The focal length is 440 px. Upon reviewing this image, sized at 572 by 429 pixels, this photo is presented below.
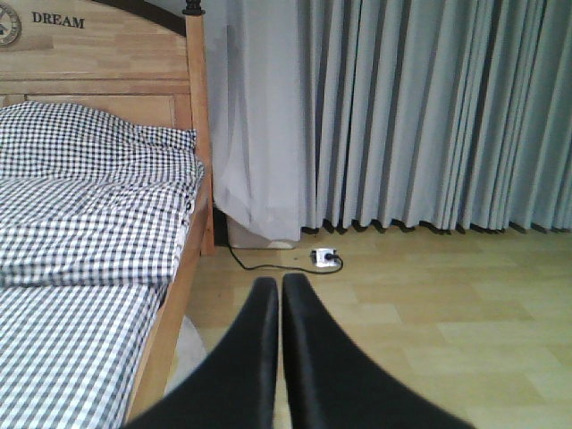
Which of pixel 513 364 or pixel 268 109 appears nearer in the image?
pixel 513 364

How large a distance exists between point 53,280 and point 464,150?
1.831m

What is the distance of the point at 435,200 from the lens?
2.235 metres

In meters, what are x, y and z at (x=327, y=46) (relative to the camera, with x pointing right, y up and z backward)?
(0.224, 0.644, -1.912)

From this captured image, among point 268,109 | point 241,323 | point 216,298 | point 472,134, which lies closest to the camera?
point 241,323

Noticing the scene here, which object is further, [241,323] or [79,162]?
[79,162]

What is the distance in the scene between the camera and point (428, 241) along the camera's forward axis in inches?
86.22

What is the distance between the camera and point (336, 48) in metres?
1.925

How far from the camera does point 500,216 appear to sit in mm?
2244

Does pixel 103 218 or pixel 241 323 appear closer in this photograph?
pixel 241 323

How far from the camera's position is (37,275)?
940mm

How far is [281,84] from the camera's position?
1.871 m

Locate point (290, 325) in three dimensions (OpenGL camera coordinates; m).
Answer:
(0.003, -0.028, -0.095)

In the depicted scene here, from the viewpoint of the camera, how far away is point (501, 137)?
2.109 meters

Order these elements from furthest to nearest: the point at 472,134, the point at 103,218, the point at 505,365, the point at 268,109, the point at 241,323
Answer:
1. the point at 472,134
2. the point at 268,109
3. the point at 505,365
4. the point at 103,218
5. the point at 241,323

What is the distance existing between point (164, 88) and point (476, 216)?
5.352 feet

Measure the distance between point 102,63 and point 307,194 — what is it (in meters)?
1.054

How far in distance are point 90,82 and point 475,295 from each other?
1.724 m

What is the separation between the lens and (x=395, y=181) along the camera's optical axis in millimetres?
2181

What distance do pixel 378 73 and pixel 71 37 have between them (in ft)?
4.129

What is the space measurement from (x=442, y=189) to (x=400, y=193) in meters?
0.197

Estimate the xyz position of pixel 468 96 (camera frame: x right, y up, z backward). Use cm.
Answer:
(87.4, 45.2, -202.3)

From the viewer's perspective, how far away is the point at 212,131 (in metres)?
1.911
